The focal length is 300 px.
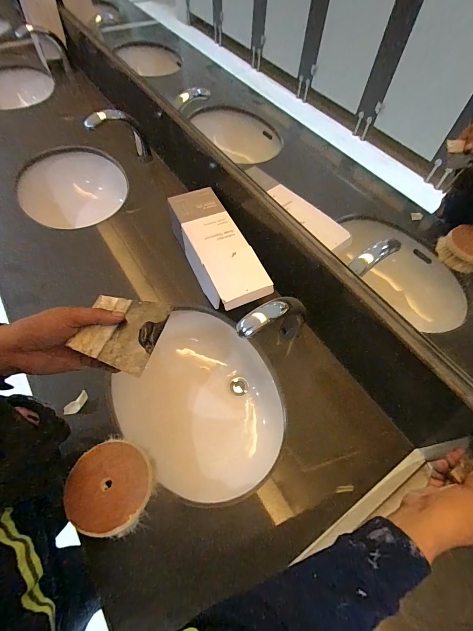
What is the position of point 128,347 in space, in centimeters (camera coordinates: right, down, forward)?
(-13.0, 3.9, 36.0)

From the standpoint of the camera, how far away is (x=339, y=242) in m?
0.730

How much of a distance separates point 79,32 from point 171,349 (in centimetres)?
122.1

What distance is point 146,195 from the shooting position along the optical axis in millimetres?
1171

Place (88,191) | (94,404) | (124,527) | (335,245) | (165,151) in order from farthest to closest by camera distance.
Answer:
(88,191)
(165,151)
(335,245)
(94,404)
(124,527)

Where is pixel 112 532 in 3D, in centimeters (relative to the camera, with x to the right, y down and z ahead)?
(-18.8, 32.9, 45.7)

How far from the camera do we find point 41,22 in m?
1.154

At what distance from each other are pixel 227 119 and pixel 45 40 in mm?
783

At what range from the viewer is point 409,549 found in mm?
318

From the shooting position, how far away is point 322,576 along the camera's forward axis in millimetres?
313

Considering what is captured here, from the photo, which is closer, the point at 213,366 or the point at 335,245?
the point at 335,245

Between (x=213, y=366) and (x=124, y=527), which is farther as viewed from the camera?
(x=213, y=366)

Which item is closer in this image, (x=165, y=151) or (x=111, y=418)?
(x=111, y=418)

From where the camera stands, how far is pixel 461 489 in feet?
1.173

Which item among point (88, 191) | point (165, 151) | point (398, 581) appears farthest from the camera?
point (88, 191)

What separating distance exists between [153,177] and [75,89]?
654 millimetres

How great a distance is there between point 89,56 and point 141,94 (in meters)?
0.417

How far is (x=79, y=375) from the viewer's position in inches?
24.00

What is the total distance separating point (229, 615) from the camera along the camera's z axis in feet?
0.969

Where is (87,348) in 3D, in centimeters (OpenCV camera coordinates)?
(-17.6, 3.9, 35.4)

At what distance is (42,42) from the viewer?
1228 millimetres

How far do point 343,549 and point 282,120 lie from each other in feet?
5.234

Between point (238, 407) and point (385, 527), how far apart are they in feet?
1.624
